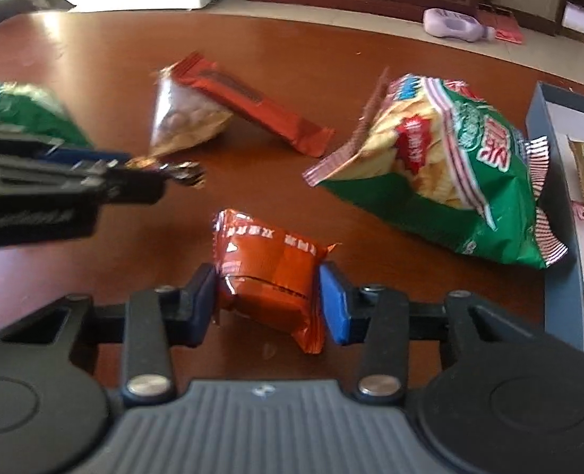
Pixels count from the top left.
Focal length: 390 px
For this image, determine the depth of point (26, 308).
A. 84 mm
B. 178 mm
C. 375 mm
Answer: B
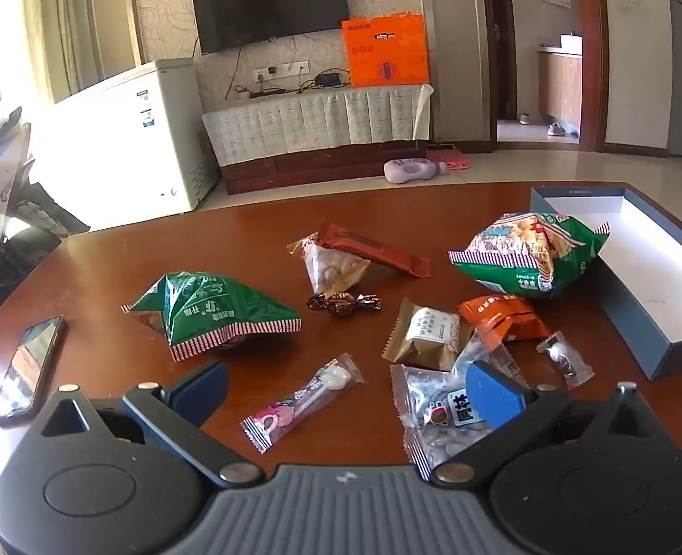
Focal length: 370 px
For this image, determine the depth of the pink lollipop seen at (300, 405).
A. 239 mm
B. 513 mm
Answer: A
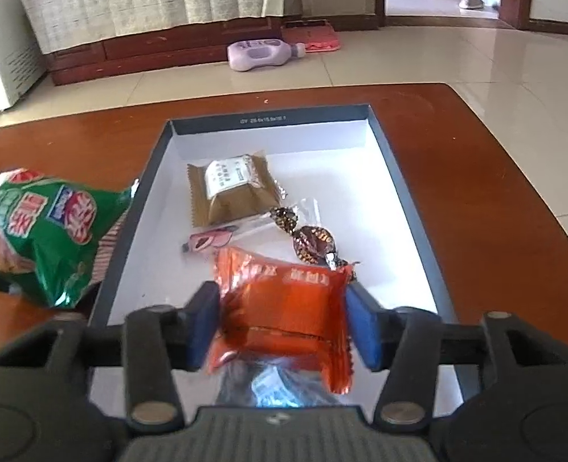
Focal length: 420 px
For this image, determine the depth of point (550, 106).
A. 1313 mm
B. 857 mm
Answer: A
